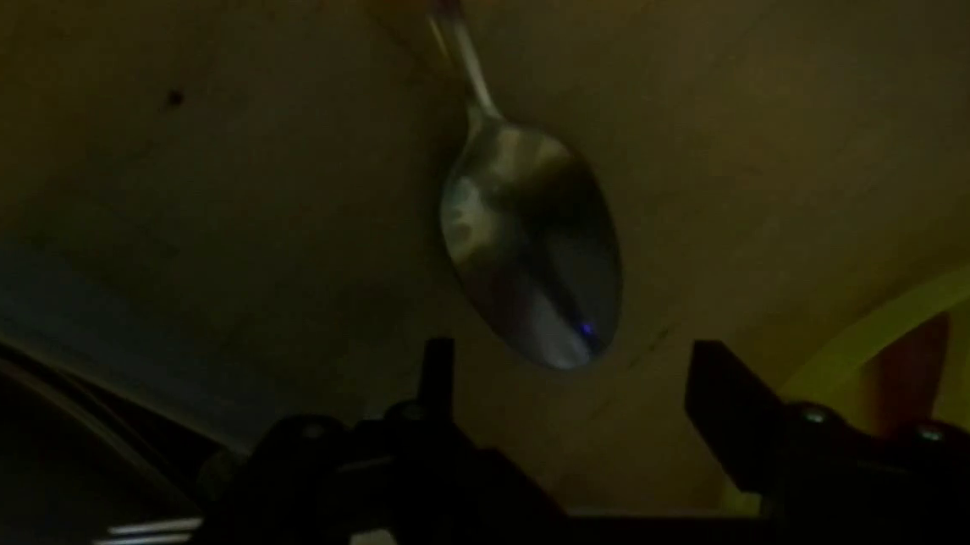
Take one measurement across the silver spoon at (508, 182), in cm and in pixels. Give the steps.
Actual size ≈ 3.6 cm
Endpoints: (439, 209), (581, 155)
Size in the image = √((581 − 439)² + (209 − 155)²) = 152 px
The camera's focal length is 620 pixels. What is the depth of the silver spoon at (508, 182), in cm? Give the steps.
Distance from the camera = focal length × actual size ÷ size in the image = 620 × 3.6 ÷ 152 = 14.7 cm
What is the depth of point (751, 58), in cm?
15.1
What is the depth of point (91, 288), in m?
0.145
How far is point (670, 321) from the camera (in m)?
0.187
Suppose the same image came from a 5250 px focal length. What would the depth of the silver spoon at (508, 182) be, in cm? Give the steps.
Distance from the camera = focal length × actual size ÷ size in the image = 5250 × 3.6 ÷ 152 = 124.3 cm
